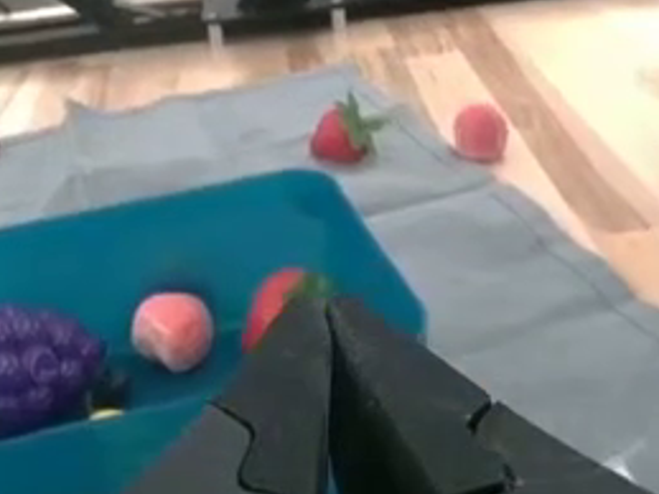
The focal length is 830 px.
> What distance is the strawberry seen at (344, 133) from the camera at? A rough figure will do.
About 0.48 meters from the camera.
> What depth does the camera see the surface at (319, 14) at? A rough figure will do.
Its depth is about 0.71 meters.
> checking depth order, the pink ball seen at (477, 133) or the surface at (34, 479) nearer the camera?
The surface at (34, 479) sits closer.
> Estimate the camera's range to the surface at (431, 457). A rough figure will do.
Estimated at 0.07 meters.
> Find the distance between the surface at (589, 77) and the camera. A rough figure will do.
That's 0.57 meters.
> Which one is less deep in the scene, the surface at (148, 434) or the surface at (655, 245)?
The surface at (148, 434) sits closer.
